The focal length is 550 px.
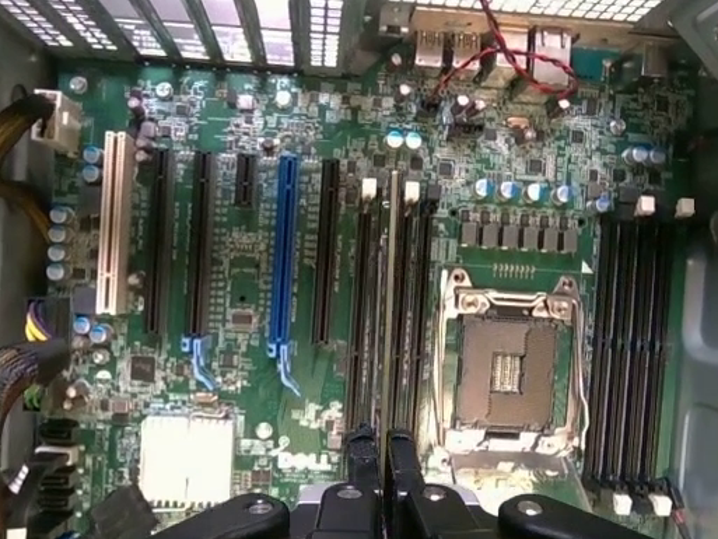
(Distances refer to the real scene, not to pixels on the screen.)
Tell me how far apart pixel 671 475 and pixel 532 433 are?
0.077 meters

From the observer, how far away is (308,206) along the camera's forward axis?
276 millimetres

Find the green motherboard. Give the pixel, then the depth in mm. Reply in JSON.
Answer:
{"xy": [240, 346], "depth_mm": 272}

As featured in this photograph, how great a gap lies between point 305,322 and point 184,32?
0.143 m

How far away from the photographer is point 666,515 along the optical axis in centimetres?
28.4

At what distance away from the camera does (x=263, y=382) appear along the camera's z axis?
0.892 feet

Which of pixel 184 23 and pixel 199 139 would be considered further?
pixel 199 139

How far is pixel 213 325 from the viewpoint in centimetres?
27.0

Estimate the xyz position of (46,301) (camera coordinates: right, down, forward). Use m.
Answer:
(-0.141, 0.014, 0.241)

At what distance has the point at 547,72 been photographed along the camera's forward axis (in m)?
0.257

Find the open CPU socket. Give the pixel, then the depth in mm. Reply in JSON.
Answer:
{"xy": [511, 364], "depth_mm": 281}

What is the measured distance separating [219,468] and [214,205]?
5.05 inches

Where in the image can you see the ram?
[391, 304]

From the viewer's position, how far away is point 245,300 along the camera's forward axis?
272mm

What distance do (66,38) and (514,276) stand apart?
0.240m

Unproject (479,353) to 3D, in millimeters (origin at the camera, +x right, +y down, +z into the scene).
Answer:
(61, 43, 279)

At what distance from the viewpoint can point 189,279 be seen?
261 millimetres

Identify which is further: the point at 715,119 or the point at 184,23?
the point at 715,119

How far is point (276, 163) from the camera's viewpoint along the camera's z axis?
0.902ft

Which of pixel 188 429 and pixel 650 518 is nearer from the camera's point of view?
pixel 188 429
